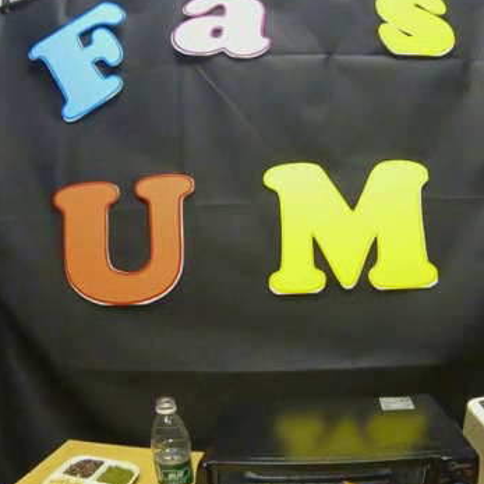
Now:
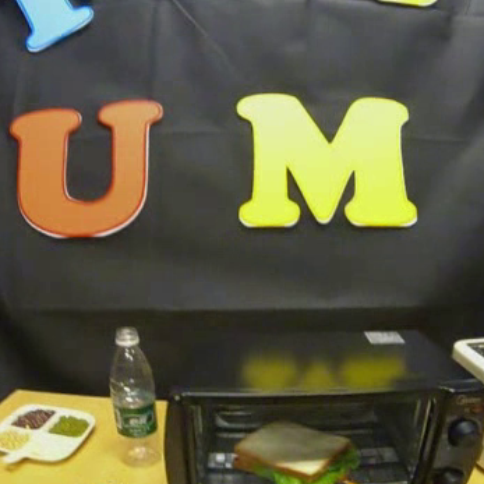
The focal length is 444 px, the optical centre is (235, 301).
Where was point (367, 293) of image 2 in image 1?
[391, 352]
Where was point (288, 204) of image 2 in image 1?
[314, 272]
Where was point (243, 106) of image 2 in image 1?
[269, 177]
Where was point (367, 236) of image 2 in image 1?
[390, 298]
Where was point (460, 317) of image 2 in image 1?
[477, 374]
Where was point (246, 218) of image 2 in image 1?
[275, 286]
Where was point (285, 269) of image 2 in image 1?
[313, 333]
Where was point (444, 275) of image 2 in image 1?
[465, 331]
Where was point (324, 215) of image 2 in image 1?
[349, 281]
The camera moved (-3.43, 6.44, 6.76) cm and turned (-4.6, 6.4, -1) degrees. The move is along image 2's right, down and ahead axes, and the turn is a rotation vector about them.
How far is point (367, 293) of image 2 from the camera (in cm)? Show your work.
Match in image 1: (391, 352)
Lens distortion: too large to triangulate
Depth by eye ≈ 79.2 cm
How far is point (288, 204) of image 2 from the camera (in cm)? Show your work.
Match in image 1: (314, 272)
Lens distortion: too large to triangulate
Depth by eye ≈ 78.2 cm
